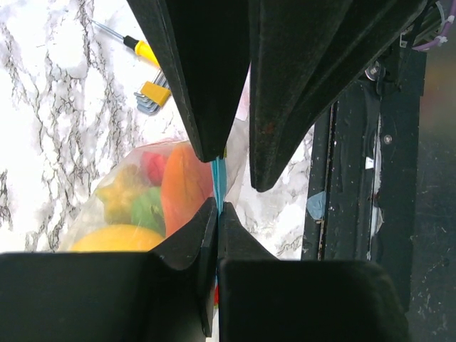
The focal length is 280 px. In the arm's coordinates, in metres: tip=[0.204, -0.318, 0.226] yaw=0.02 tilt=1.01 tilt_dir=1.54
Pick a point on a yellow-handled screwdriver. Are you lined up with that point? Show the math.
Yellow-handled screwdriver: pixel (140, 46)
Where the gripper would land if lowered vertically: (211, 210)
Gap right in the image ≈ -0.090 m
Gap up in the image ≈ 0.203 m
Image right, in the arm's axes = (cos(yaw), sin(yaw)) = (cos(0.02), sin(0.02)) = (1.000, 0.020)
Image up, in the arm's axes = (-sin(yaw), cos(yaw)) = (-0.020, 1.000)
Move = gap right * image right + gap up * image up = -0.090 * (1.000, 0.020) + 0.203 * (-0.020, 1.000) = (-0.094, 0.201) m
New position = tip + move = (0.204, -0.318) + (-0.094, 0.201) = (0.110, -0.117) m
Distance to move = sqrt((-0.094)^2 + 0.201^2) = 0.222 m
Lined up (within 0.02 m)? 0.222 >= 0.02, so no
